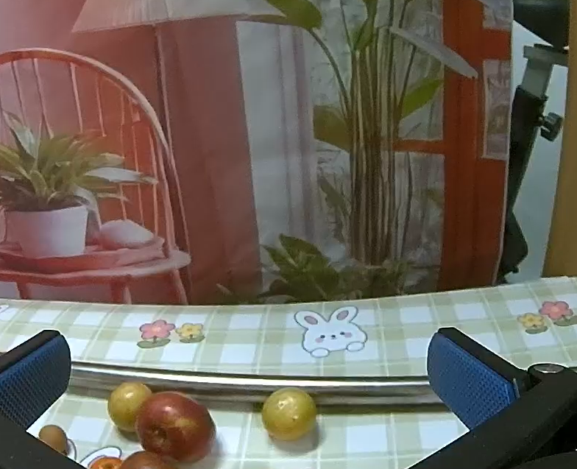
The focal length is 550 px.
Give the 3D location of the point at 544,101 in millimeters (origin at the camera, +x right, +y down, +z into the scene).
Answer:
(520, -259, 1004)

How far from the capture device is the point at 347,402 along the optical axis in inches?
20.15

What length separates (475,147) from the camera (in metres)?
0.814

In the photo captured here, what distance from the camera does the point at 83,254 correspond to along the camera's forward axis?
87.0 cm

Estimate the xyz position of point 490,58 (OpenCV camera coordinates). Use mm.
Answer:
(303, -256, 752)

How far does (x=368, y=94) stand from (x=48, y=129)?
47.7 cm

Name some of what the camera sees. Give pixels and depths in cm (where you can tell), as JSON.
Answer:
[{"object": "small brown fruit", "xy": [52, 438]}, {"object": "metal rod", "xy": [246, 384], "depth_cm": 52.3}, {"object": "checked tablecloth", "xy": [246, 339], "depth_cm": 62.8}]

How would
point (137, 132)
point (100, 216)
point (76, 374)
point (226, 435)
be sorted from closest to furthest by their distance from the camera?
point (226, 435), point (76, 374), point (137, 132), point (100, 216)

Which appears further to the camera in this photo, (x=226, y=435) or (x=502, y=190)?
(x=502, y=190)

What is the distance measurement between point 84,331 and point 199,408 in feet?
0.834

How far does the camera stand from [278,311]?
675 mm

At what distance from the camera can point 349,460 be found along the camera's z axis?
1.512 ft

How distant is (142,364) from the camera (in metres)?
0.588

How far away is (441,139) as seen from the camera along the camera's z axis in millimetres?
804

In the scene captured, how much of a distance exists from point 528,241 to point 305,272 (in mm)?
650

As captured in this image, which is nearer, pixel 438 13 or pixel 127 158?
pixel 438 13

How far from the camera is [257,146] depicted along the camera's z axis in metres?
0.798

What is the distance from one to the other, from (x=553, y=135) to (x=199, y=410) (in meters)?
0.886
